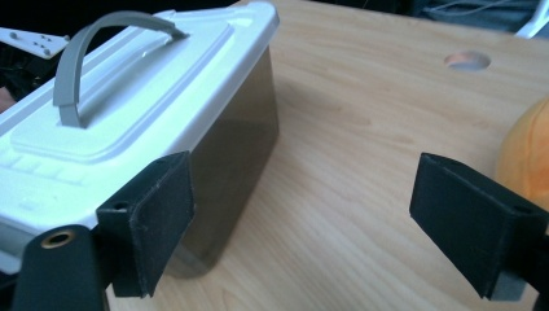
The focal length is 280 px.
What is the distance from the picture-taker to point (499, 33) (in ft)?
1.256

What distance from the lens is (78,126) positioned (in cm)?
17.3

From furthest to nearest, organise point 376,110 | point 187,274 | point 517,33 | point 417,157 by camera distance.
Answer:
1. point 517,33
2. point 376,110
3. point 417,157
4. point 187,274

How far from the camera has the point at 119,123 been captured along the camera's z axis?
0.167 m

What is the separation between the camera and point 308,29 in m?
0.513

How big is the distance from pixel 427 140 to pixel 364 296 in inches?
6.57

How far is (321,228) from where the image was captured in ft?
0.779

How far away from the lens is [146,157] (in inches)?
5.60

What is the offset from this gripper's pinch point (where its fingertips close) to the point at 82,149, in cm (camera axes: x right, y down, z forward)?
(-11.6, -1.0, 4.4)

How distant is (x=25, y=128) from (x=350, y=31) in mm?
453

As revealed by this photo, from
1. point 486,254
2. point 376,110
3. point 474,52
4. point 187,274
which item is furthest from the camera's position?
point 474,52

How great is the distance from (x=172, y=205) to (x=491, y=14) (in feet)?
6.686

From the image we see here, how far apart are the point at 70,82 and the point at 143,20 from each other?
0.080m

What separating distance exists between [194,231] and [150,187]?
0.666 feet

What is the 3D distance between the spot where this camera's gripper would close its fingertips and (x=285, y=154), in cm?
19.3

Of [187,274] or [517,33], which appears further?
[517,33]

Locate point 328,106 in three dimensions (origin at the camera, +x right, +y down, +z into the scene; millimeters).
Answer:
(67, -59, 346)

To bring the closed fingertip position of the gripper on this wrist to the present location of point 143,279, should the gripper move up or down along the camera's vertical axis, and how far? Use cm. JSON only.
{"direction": "down", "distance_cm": 2.3}

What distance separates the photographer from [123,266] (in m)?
0.065

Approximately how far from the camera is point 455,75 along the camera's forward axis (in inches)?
13.39

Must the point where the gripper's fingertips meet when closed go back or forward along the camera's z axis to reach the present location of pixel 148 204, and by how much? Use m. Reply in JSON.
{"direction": "back", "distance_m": 0.044}

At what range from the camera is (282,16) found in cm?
58.1

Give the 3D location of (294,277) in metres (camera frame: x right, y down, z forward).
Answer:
(0.016, 0.094, 0.214)

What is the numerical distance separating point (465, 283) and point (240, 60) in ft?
0.709

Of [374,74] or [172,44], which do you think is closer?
[172,44]

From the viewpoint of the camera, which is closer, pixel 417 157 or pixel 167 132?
pixel 167 132

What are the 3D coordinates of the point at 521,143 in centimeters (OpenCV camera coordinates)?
(15.2, -0.7, 17.2)
